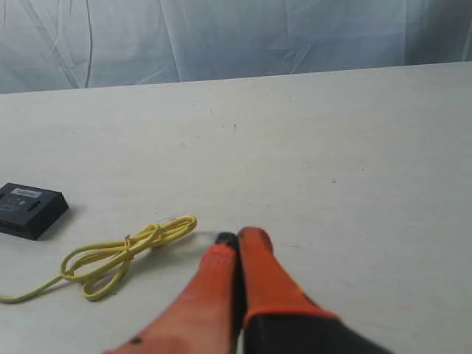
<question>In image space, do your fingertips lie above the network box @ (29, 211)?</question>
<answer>no</answer>
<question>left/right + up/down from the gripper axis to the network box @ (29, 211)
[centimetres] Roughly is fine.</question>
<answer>22 centimetres to the left, 11 centimetres down</answer>
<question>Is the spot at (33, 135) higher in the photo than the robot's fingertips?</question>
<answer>yes</answer>
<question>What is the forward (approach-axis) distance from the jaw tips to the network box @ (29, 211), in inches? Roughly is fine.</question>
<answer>10 inches</answer>
